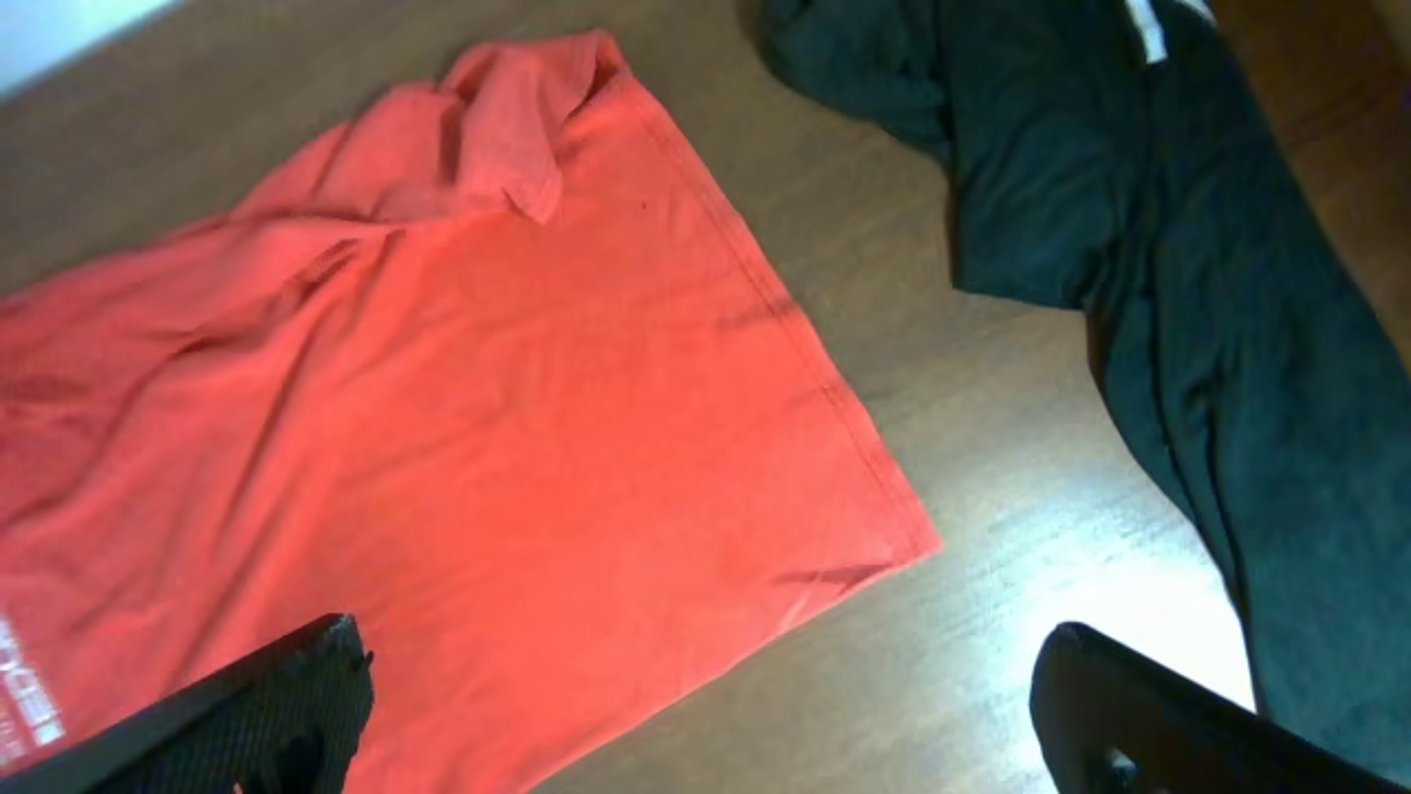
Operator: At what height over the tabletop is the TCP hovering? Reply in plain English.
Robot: The drop is 13.2 inches.
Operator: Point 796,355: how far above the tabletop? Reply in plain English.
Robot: It's 0.0 inches up.
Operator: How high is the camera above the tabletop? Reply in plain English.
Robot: It's 17.0 inches up.
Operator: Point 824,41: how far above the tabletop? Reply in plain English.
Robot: It's 0.7 inches up.
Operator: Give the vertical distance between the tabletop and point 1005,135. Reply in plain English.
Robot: It's 0.6 inches up.
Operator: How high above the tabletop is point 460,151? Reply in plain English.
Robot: It's 0.8 inches up.
